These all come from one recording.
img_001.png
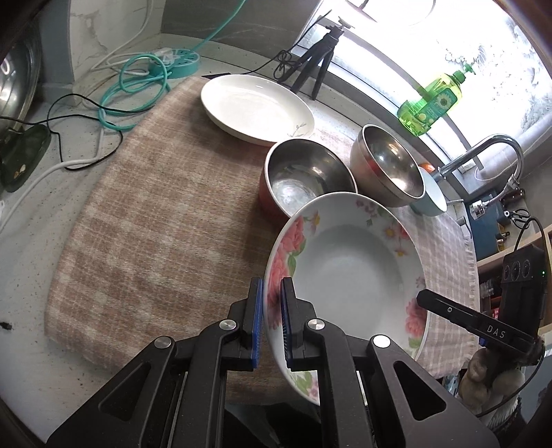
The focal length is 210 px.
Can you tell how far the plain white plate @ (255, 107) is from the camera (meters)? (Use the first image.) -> 0.312m
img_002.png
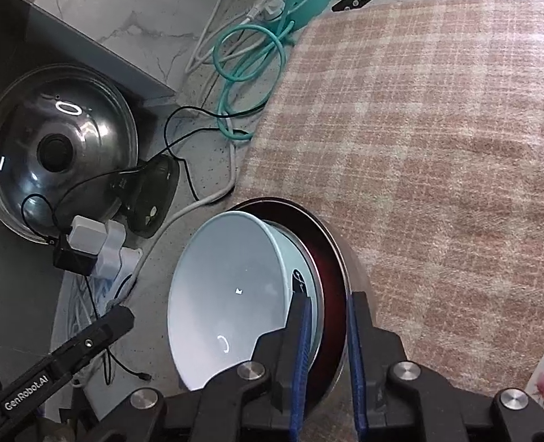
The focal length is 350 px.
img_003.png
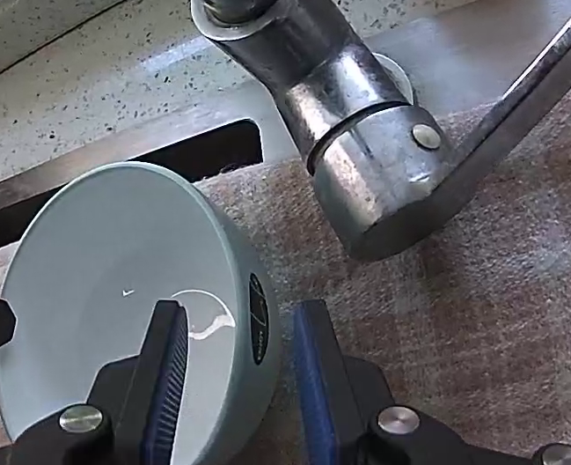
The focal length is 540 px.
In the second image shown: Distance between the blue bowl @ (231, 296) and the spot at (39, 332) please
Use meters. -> 0.701m
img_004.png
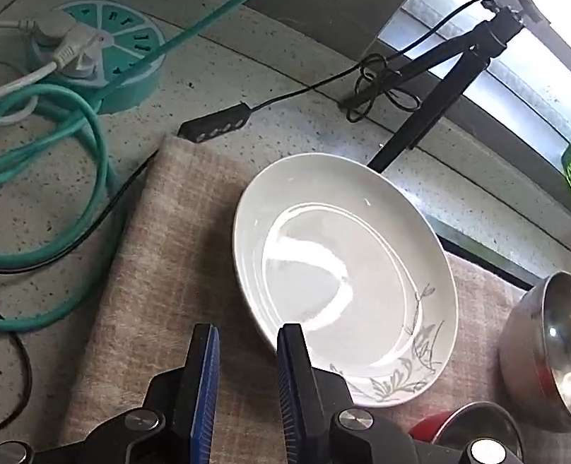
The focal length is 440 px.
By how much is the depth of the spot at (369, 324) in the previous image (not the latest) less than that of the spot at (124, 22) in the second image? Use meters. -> 0.232m
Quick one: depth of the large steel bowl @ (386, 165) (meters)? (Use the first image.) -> 0.329m
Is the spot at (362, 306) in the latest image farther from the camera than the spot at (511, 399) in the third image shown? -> Yes
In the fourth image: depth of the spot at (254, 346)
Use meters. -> 0.251m
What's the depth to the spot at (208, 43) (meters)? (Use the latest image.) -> 0.408m
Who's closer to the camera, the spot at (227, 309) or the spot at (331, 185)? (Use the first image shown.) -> The spot at (227, 309)
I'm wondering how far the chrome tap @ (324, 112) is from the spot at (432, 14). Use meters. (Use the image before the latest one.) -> 0.103m
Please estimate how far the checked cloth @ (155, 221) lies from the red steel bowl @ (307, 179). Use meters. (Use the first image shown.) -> 0.179m
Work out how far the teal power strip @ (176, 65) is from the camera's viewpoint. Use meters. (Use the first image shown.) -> 0.299m
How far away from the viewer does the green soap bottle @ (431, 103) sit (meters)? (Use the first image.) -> 0.345m
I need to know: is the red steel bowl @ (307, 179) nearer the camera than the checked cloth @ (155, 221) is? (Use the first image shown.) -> No
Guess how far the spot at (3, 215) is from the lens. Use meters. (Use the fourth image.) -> 0.241m
